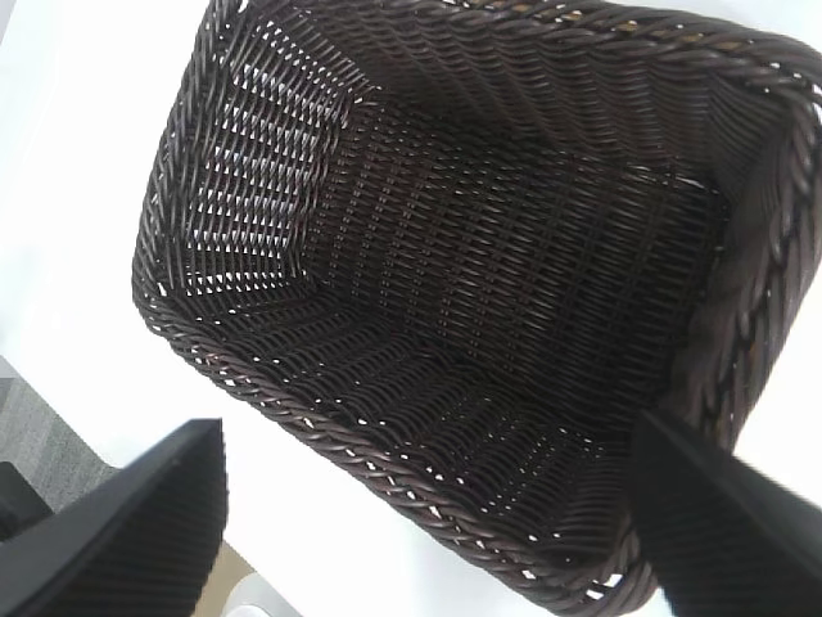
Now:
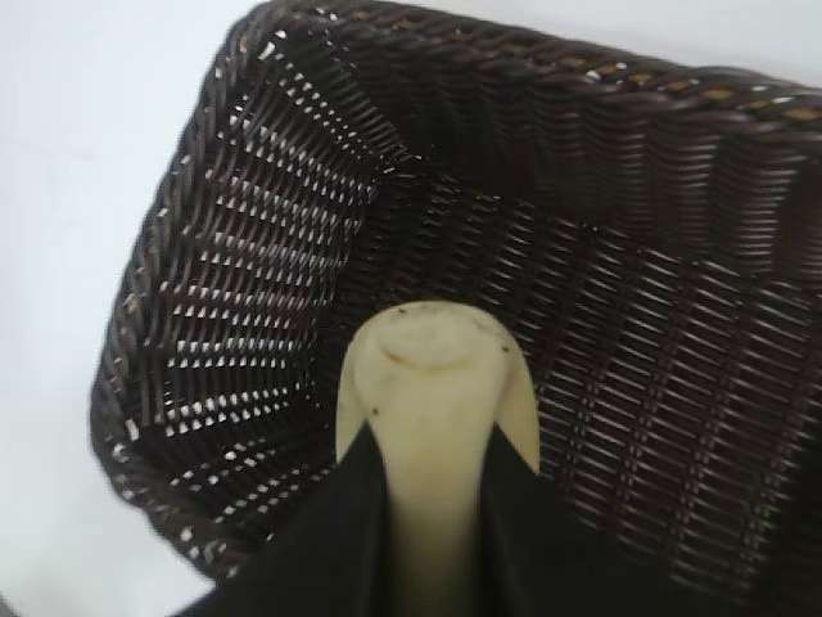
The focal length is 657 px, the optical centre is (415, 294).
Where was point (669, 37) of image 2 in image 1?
out of view
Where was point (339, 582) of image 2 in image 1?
on the gripper
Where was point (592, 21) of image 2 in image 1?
out of view
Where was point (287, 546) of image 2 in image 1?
on the gripper
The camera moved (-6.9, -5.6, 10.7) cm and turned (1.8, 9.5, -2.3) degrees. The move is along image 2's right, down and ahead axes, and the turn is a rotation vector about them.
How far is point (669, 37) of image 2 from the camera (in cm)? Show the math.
In image 1: out of view, so can't triangulate
Estimated depth ≈ 26.5 cm
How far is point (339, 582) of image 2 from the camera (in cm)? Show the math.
In image 1: it moves with the camera, so can't triangulate
Estimated depth ≈ 6.9 cm
